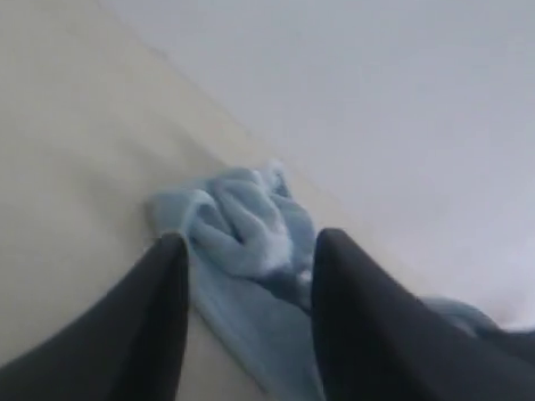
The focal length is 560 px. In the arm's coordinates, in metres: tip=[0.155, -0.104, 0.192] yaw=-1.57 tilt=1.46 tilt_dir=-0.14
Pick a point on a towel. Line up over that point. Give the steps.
Towel: pixel (254, 243)
Where the gripper would land: below the image
Error right in the image ≈ 0.212 m
Error up in the image ≈ 0.331 m
Image right, in the arm's axes = (cos(yaw), sin(yaw)) = (cos(-1.57), sin(-1.57)) = (0.001, -1.000)
Image up, in the arm's axes = (-sin(yaw), cos(yaw)) = (1.000, 0.001)
Move = error right × image right + error up × image up = 0.212 × (0.001, -1.000) + 0.331 × (1.000, 0.001) = (0.331, -0.212) m
Goal = tip + move = (0.155, -0.104) + (0.331, -0.212) = (0.486, -0.316) m
Distance to move = √(0.331² + (-0.212)²) = 0.393 m
Lined up before moving (within 0.02 m)? 0.393 ≥ 0.02, so no
